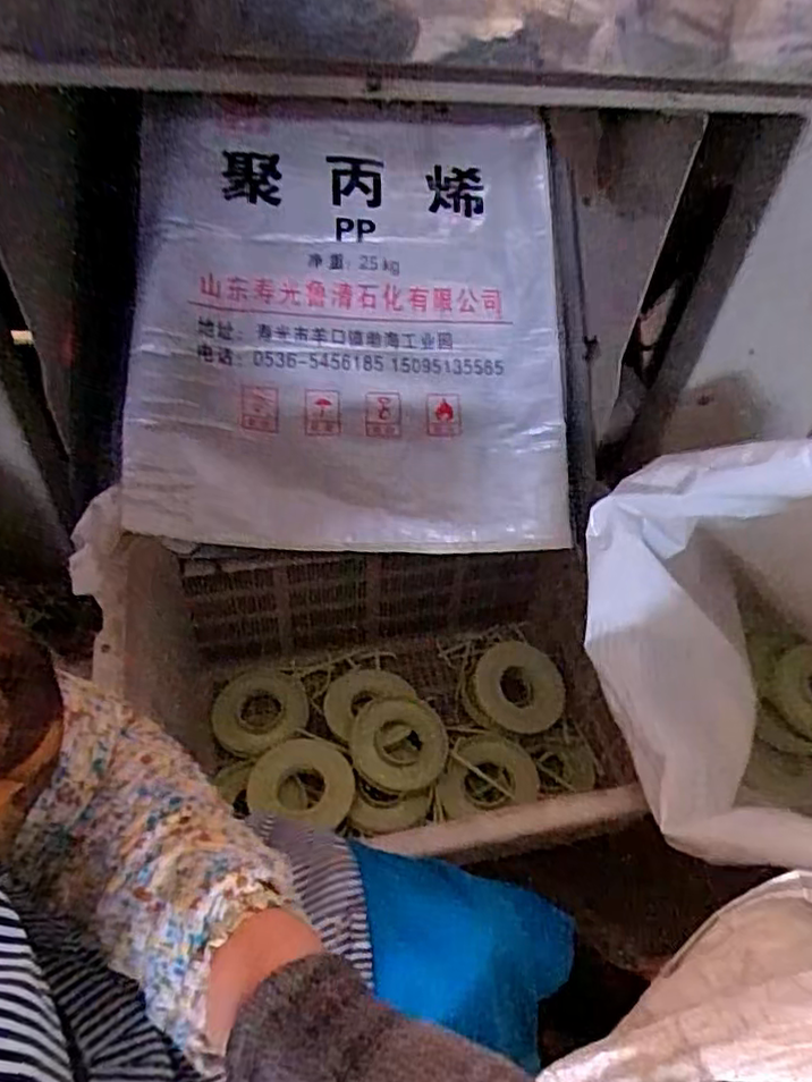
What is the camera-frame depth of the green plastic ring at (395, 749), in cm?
92.7
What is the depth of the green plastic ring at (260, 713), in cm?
97.1
